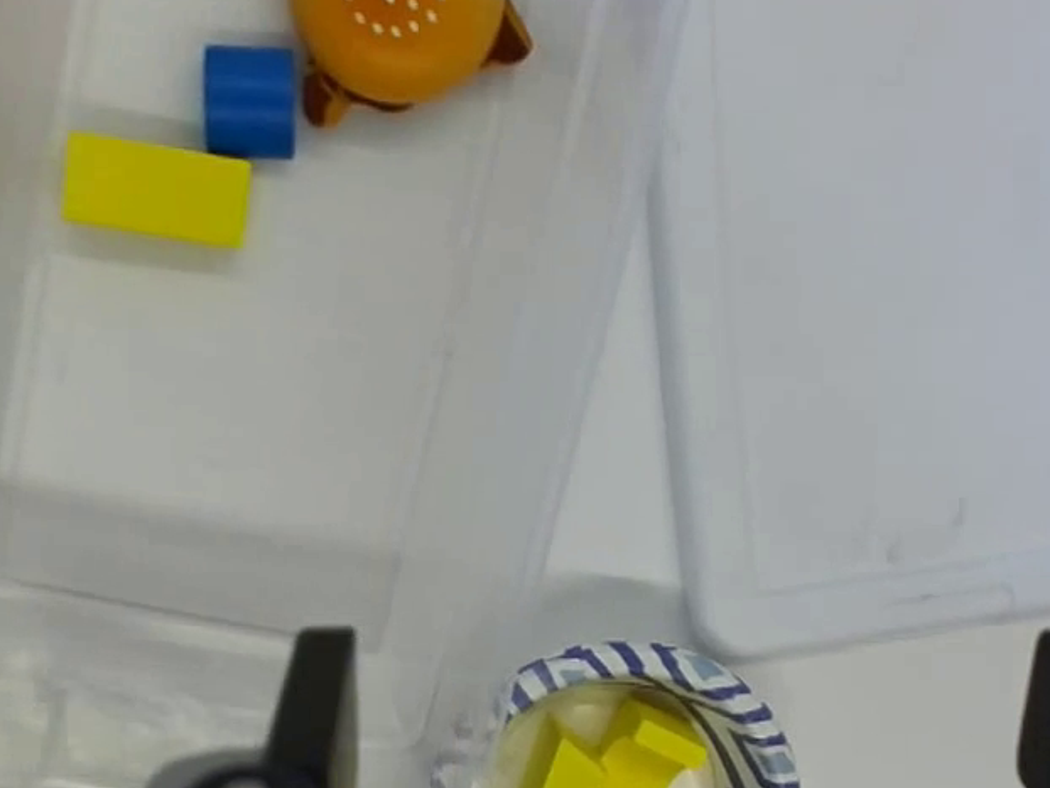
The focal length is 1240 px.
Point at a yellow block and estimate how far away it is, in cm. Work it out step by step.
Position in the image: (142, 188)
Endpoints: (64, 174), (247, 206)
Apparent size = √((247 - 64)² + (206 - 174)²) = 186 px
Physical size ≈ 5.8 cm
Depth = focal length · physical size / apparent size = 1240 · 5.8 / 186 = 38.7 cm
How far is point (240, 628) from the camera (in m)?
0.46
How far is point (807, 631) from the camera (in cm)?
50.1
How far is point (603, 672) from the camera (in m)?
0.45
